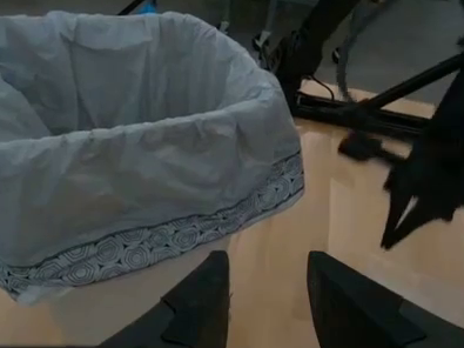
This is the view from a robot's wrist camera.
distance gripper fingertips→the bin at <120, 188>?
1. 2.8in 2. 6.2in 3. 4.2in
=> 2.
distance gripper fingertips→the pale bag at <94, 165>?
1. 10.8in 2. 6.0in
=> 2.
